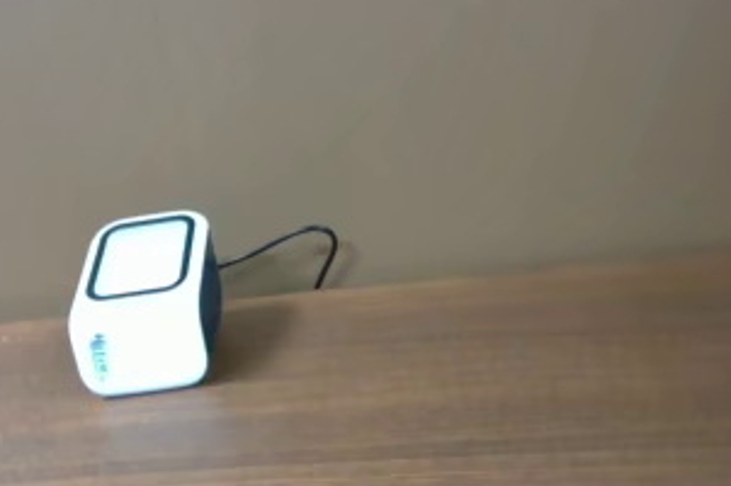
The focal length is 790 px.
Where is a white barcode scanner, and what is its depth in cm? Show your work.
Pixel: (151, 292)
Opposite edges: (71, 313), (220, 294)
Size in pixels = sqrt((220 - 71)**2 + (313 - 294)**2) = 150 px
True size ~ 9.8 cm
Distance = focal length * true size / size in pixels = 790 * 9.8 / 150 = 51.6 cm
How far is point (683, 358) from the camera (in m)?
0.476
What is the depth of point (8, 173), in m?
0.644
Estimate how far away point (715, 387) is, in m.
0.445
